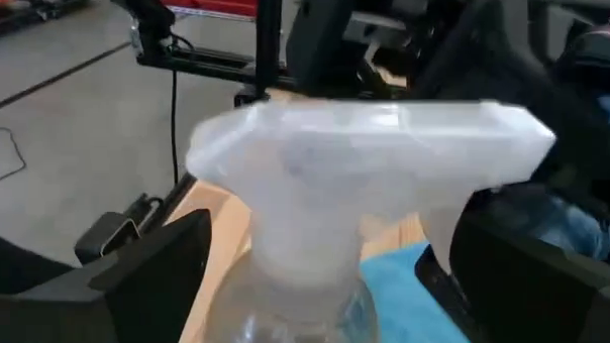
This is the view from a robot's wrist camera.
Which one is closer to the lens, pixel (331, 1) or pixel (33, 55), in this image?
pixel (331, 1)

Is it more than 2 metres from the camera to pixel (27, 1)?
Yes.

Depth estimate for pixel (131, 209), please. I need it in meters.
0.32

